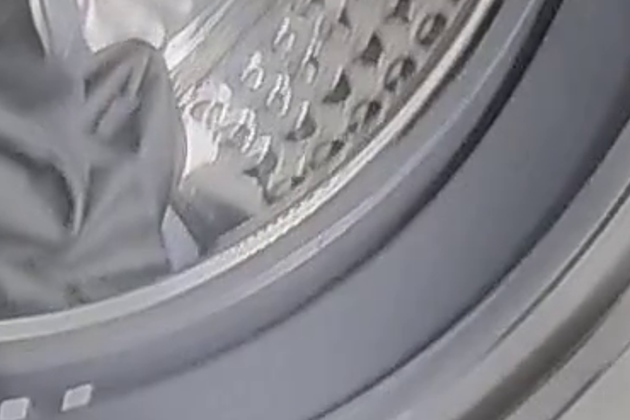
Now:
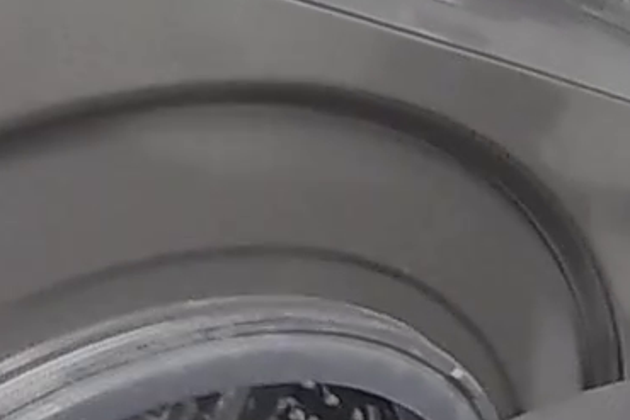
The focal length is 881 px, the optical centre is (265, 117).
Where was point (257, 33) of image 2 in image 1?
out of view
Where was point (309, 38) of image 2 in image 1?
out of view
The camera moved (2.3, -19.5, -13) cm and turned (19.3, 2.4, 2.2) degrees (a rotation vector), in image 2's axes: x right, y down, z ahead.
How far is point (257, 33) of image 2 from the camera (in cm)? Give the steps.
Same point in image 1: out of view, so can't triangulate
Estimated depth: about 22.2 cm
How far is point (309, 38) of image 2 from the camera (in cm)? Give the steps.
Same point in image 1: out of view, so can't triangulate
Estimated depth: about 23.0 cm
